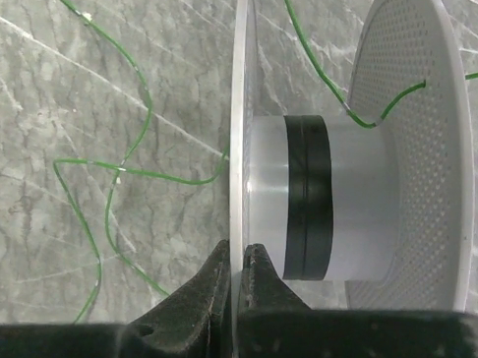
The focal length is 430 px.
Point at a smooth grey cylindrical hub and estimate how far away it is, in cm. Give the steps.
Position in the image: (323, 188)
Edge pixels: (321, 279), (324, 117)
Apparent size = √((324 - 321)² + (279 - 117)²) = 162 px
Physical size ≈ 7.1 cm
Depth = focal length × physical size / apparent size = 430 × 7.1 / 162 = 18.8 cm
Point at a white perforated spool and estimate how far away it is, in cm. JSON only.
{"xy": [406, 53], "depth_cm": 16.2}
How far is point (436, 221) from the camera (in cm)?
13.7
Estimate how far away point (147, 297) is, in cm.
28.0
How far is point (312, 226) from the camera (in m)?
0.174
